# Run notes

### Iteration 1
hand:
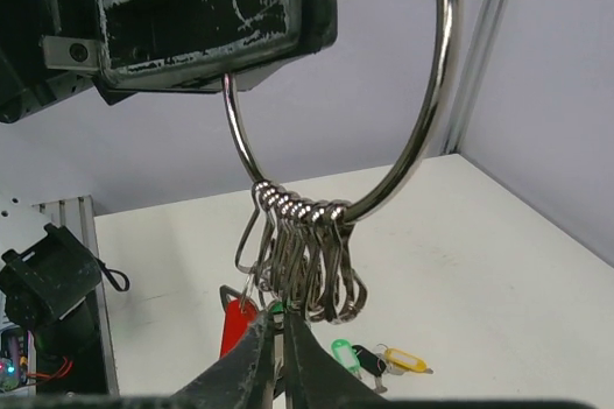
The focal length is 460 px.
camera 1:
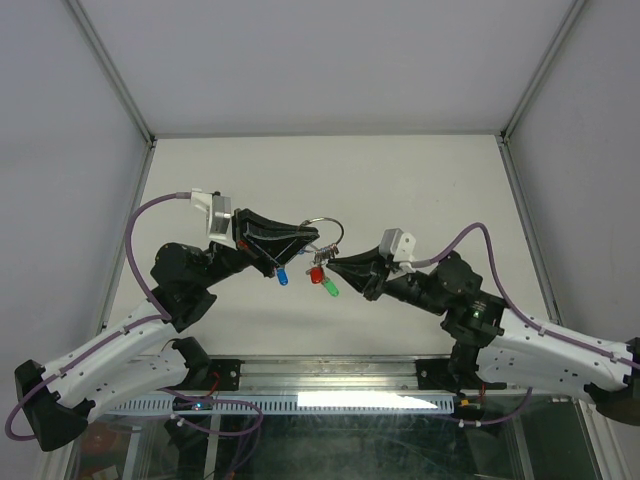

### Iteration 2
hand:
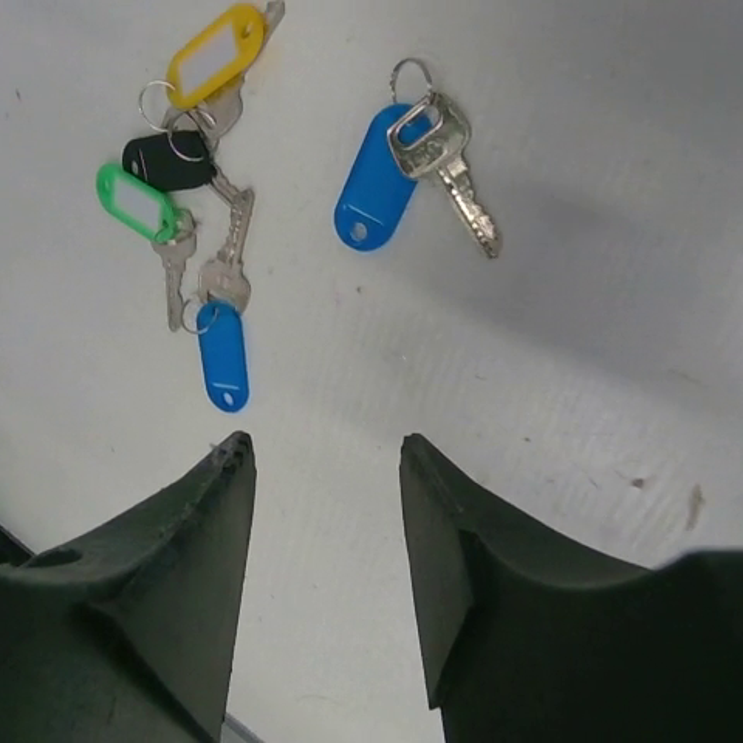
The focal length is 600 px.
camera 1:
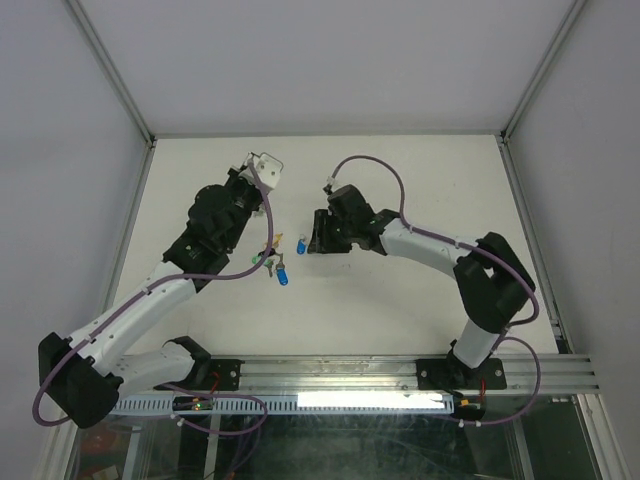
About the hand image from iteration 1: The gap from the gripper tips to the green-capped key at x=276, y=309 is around 0.4 cm.
